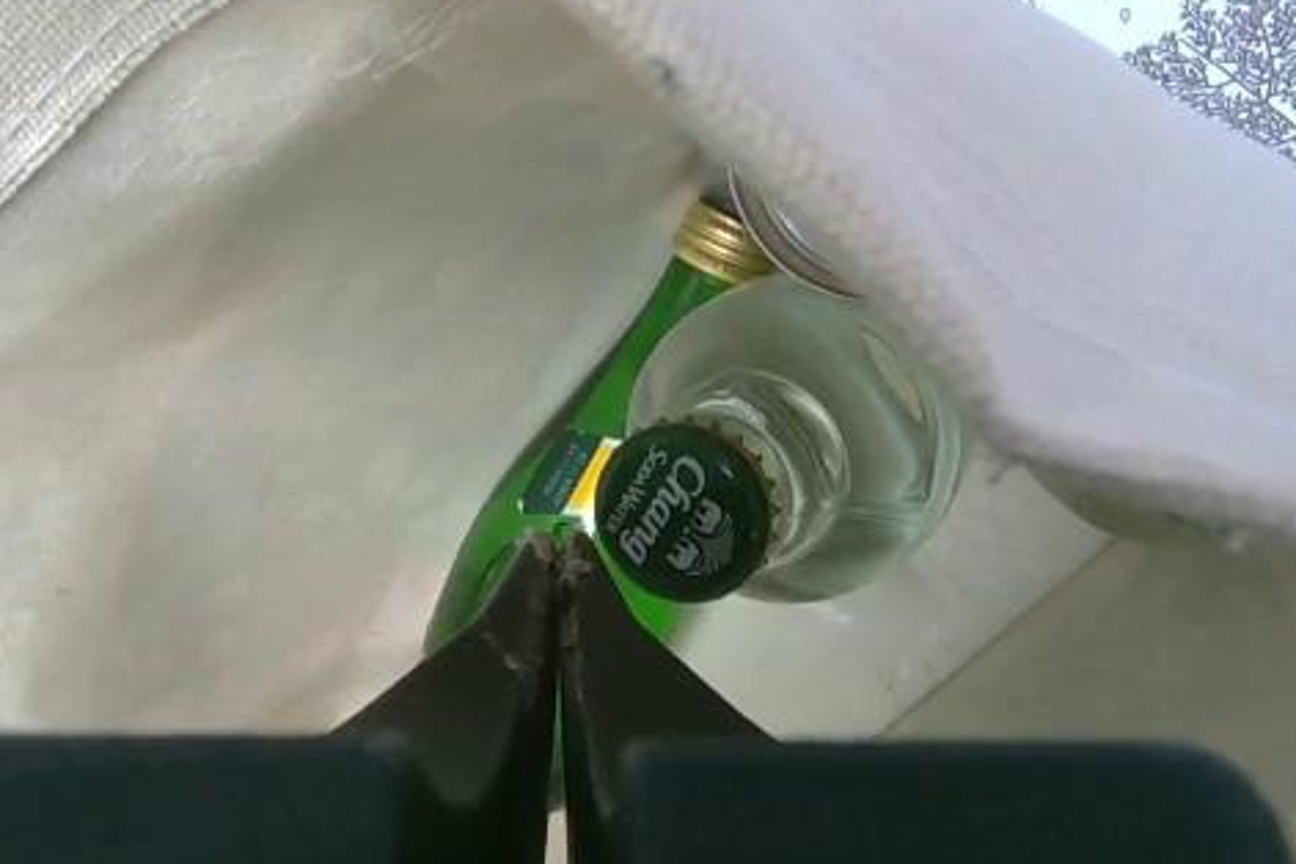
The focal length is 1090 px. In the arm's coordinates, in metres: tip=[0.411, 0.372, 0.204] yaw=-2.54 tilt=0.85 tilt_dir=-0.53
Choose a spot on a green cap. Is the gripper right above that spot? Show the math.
Green cap: at (686, 507)
Going straight down, the gripper lands at: (843, 411)
Offset right in the image ≈ 0.013 m (as if seen from straight overhead; perspective puts the point's pixel left of the landing spot)
Offset up in the image ≈ 0.005 m (as if seen from straight overhead; perspective puts the point's pixel below the landing spot)
Image right, in the arm's axes = (cos(yaw), sin(yaw)) = (cos(-2.54), sin(-2.54)) = (-0.824, -0.566)
Image up, in the arm's axes = (-sin(yaw), cos(yaw)) = (0.566, -0.824)
Move = offset right * image right + offset up * image up = 0.013 * (-0.824, -0.566) + 0.005 * (0.566, -0.824) = (-0.008, -0.011) m
Goal = tip + move = (0.411, 0.372) + (-0.008, -0.011) = (0.403, 0.361) m
Length of the move = sqrt((-0.008)^2 + (-0.011)^2) = 0.014 m
Lined up (within 0.02 m)? 0.014 < 0.02, so yes
